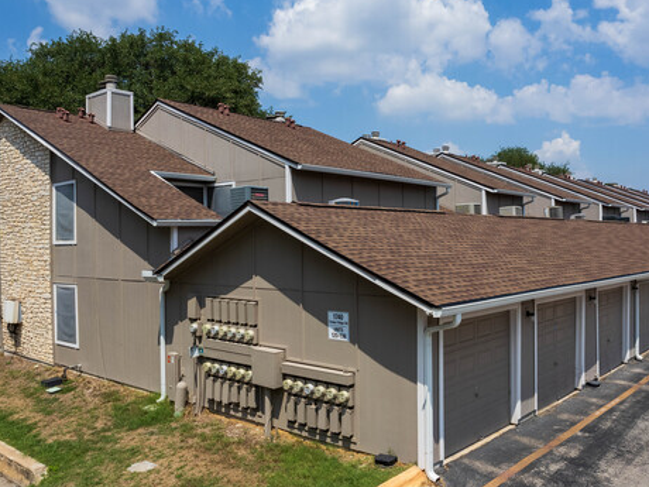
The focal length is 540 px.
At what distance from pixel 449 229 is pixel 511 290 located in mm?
3568

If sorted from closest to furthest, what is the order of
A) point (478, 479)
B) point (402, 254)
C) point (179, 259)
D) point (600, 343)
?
point (478, 479), point (402, 254), point (179, 259), point (600, 343)

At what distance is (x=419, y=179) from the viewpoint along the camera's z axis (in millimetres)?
19367

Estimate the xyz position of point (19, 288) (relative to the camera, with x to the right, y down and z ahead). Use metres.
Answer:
(-9.45, 1.40, 17.64)

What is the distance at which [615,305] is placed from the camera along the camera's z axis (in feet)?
45.5

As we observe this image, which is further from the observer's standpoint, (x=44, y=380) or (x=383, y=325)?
(x=44, y=380)

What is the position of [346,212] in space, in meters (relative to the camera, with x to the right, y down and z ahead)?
(0.45, -0.62, 10.71)

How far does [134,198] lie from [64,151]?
10.6 ft

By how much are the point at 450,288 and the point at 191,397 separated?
6.28 m

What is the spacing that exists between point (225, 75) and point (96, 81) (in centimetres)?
804

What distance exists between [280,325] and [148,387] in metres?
5.07

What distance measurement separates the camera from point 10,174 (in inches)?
712

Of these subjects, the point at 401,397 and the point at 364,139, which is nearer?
the point at 401,397

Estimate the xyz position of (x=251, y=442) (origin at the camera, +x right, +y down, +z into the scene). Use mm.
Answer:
(-1236, 3432, 9483)

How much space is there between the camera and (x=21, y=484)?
9.91 m

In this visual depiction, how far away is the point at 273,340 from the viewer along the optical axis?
975 cm

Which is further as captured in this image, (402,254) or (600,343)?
(600,343)

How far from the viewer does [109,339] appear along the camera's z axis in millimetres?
14127

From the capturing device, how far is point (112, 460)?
9.45 meters

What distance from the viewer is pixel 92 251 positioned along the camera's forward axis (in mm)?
14587

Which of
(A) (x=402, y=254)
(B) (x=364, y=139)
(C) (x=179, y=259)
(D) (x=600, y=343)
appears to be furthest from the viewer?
(B) (x=364, y=139)

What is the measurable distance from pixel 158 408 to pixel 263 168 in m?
7.58

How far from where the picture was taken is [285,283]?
31.1 ft
